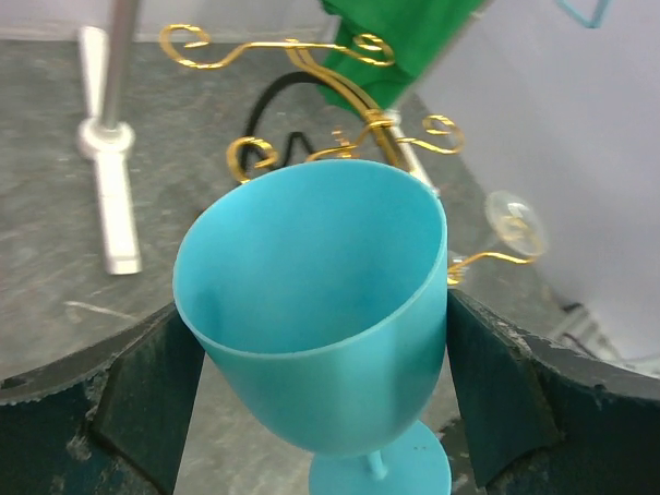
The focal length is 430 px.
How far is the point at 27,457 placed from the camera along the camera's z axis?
0.062 m

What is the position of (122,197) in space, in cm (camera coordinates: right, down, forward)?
(-24.0, -5.7, 49.0)

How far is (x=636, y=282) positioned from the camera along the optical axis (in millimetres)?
760

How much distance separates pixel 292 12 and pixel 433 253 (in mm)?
757

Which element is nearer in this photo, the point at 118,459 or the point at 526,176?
the point at 118,459

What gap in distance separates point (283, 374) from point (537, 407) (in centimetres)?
5.2

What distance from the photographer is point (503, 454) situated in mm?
97

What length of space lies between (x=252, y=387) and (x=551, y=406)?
0.067 m

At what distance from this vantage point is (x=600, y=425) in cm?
6.1

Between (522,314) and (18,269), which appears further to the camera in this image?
(522,314)

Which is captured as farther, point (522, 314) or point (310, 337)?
point (522, 314)

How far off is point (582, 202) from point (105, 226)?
0.787 meters

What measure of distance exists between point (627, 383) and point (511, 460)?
1.37 inches

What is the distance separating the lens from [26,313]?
1.372ft

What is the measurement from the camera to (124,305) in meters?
0.464

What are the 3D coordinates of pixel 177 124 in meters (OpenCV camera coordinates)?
(-0.217, -0.175, 0.601)

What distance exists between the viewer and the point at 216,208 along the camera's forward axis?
0.140 m

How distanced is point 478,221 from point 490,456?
0.767 m

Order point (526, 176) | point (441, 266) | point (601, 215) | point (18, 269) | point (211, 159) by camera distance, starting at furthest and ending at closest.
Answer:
1. point (526, 176)
2. point (601, 215)
3. point (211, 159)
4. point (18, 269)
5. point (441, 266)

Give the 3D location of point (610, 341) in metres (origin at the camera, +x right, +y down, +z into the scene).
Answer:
(0.547, 0.184, 0.823)

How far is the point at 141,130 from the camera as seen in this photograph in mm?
570

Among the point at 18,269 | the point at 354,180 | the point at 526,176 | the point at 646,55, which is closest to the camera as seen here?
the point at 354,180

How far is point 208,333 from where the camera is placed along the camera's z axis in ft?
0.429
